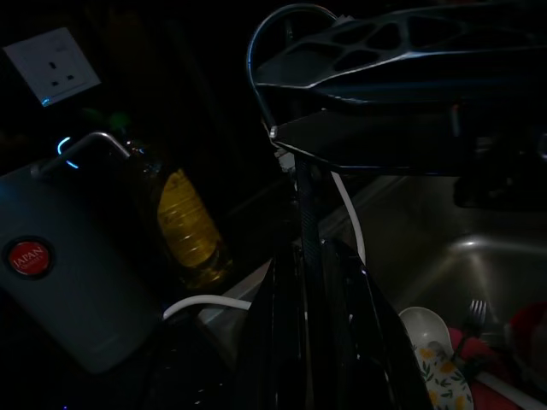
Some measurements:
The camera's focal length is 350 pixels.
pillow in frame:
no
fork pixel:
(x=473, y=317)
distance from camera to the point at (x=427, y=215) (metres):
0.60
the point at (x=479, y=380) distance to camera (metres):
0.39
